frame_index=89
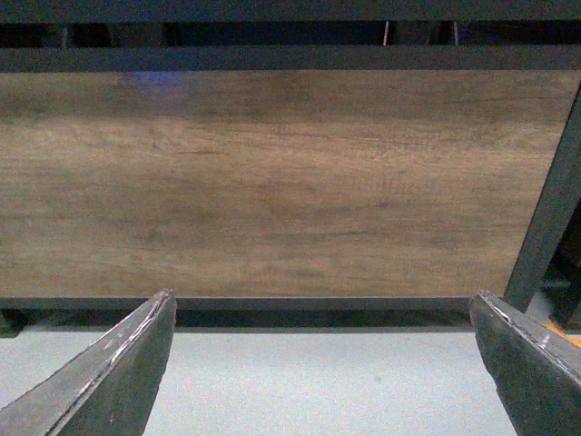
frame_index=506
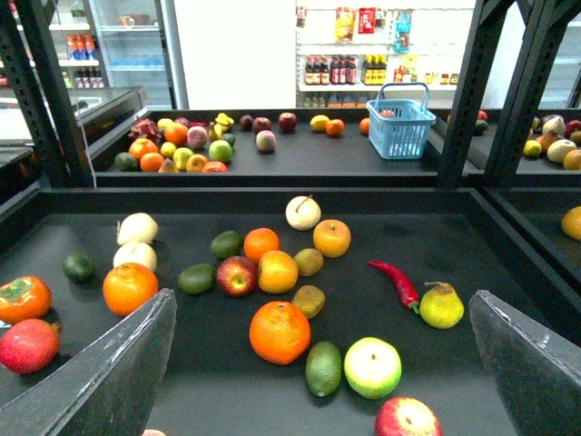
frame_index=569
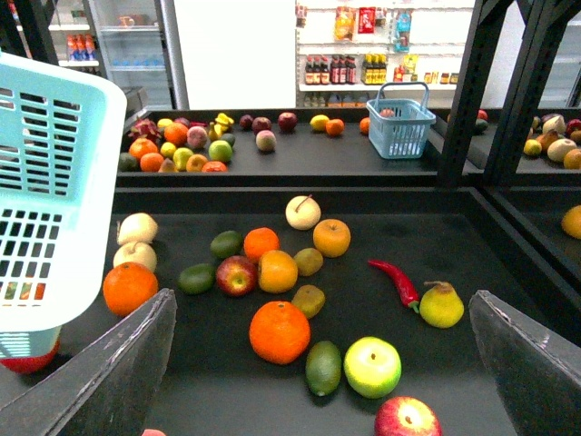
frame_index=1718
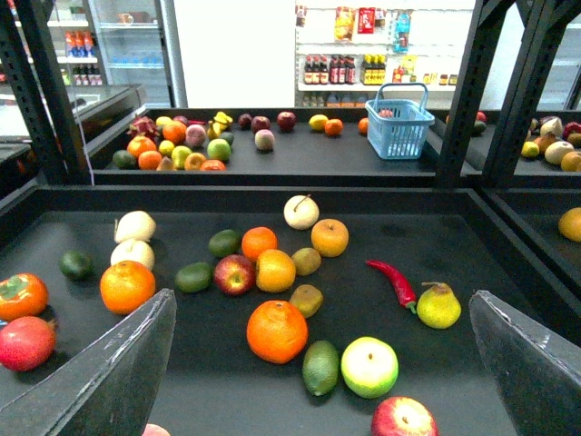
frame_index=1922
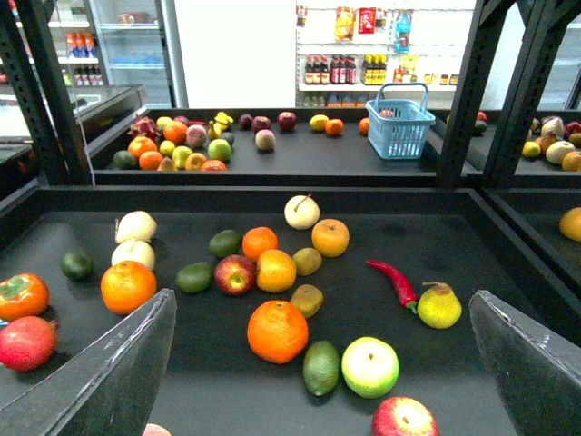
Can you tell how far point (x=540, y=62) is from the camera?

Roughly 86.7 centimetres

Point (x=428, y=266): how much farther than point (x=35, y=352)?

Roughly 25.6 centimetres

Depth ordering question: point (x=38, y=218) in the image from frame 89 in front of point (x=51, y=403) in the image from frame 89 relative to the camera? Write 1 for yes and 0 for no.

0

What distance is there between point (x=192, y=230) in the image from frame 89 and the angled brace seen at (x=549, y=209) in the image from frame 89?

Roughly 53.0 centimetres

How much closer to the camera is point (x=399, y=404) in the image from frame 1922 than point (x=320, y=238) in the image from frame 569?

34.5 centimetres

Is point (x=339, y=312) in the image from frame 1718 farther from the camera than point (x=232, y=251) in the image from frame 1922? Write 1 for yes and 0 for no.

0

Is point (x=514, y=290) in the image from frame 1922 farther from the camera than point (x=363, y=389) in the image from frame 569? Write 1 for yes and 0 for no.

1

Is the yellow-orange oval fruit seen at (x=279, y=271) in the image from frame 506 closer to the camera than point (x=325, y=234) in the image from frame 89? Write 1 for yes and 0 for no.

0

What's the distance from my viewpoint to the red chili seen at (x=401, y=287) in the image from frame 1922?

Roughly 72.2 centimetres

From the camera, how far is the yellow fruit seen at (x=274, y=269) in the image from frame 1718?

Roughly 71.6 centimetres

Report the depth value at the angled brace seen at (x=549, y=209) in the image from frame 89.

Roughly 51.9 centimetres

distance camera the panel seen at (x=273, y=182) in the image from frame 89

Roughly 51.2 centimetres

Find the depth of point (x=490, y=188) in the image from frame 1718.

Roughly 106.9 centimetres

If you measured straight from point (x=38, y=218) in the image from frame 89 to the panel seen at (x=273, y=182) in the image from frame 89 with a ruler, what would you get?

Roughly 37.0 centimetres

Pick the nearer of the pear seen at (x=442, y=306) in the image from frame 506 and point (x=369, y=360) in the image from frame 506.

Point (x=369, y=360) in the image from frame 506

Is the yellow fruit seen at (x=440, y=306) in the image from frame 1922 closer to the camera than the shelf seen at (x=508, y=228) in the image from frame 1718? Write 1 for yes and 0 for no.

1

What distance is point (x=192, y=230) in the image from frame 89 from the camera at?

Roughly 56.0 centimetres

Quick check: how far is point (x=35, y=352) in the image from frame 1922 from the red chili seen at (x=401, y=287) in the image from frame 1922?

Roughly 64.6 centimetres

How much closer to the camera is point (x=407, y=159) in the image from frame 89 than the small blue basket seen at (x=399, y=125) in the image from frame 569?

82.6 centimetres

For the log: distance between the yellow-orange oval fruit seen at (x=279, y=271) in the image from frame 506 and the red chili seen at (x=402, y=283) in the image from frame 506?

Roughly 25.2 centimetres

